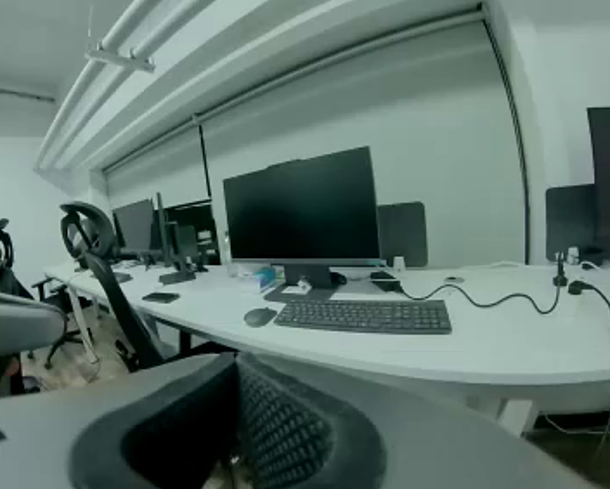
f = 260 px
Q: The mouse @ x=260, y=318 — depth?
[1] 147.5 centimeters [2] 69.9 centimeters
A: 2
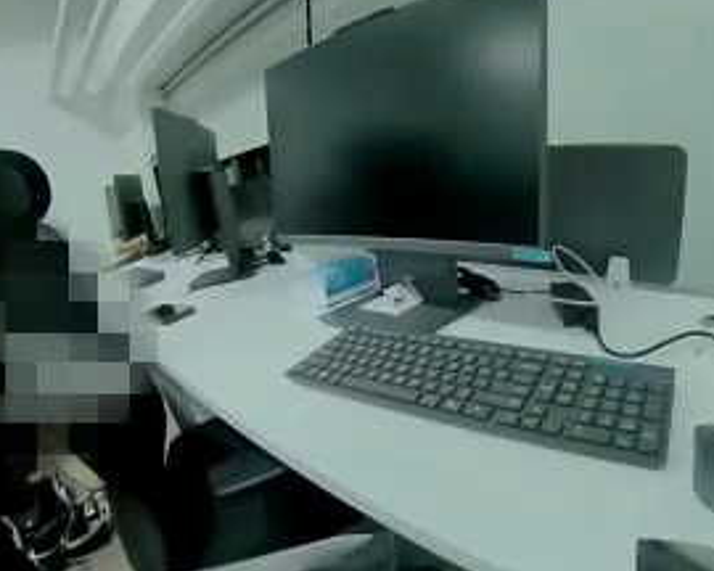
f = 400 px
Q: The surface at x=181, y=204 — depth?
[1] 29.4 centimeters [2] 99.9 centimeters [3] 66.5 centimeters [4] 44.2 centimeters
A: 2
